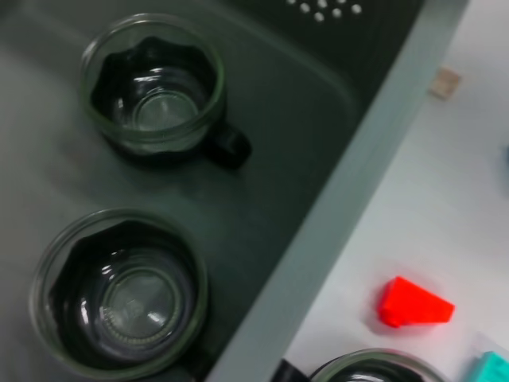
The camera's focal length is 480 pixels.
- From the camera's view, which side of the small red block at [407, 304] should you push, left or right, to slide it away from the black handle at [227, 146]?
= left
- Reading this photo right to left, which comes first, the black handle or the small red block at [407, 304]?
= the small red block
